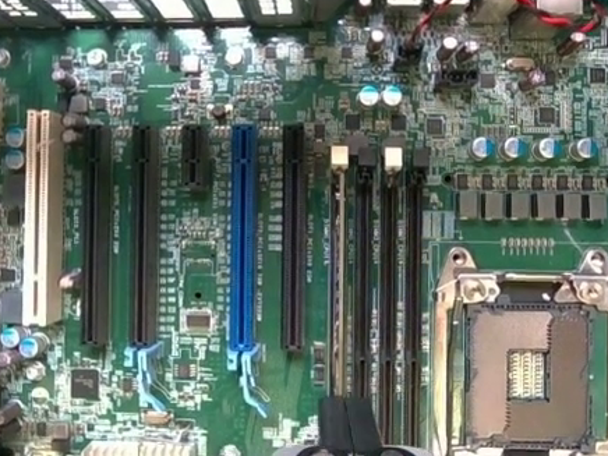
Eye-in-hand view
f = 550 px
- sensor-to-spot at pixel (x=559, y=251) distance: 224 mm
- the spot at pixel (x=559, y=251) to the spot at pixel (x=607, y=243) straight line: 20 mm
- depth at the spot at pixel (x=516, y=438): 224 mm
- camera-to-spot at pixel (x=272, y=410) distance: 229 mm
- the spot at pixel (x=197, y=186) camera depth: 221 mm
